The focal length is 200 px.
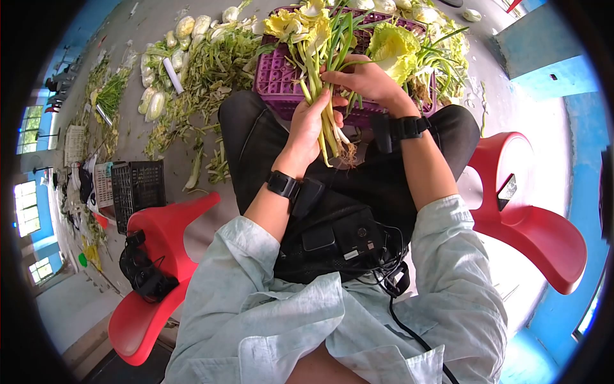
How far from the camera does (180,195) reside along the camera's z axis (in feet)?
3.498

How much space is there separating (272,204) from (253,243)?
0.073m

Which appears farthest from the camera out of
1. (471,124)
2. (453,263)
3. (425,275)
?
(471,124)

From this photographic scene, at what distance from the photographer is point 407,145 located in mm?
295

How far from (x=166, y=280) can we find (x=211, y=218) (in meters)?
0.448

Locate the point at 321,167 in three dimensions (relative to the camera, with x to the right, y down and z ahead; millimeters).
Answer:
(28, -48, 393)

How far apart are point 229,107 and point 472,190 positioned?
1241mm

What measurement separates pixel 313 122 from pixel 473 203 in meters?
1.171

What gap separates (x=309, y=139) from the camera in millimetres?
321

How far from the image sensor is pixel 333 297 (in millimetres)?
209

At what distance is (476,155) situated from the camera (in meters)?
0.516

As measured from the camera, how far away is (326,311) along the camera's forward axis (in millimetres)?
198

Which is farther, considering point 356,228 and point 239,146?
point 239,146

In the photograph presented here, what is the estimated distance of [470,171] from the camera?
2.728 feet

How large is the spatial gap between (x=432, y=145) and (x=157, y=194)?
1.353 meters

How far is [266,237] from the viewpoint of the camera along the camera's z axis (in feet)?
1.070

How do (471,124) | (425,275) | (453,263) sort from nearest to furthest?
(453,263) → (425,275) → (471,124)

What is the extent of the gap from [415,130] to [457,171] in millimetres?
160

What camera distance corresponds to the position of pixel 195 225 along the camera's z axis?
3.003ft

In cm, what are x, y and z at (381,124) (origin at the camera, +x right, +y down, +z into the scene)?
(12.4, -11.3, 29.9)

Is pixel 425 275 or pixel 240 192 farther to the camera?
pixel 240 192

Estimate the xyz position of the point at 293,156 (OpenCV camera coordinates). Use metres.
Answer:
(-0.022, -0.059, 0.327)
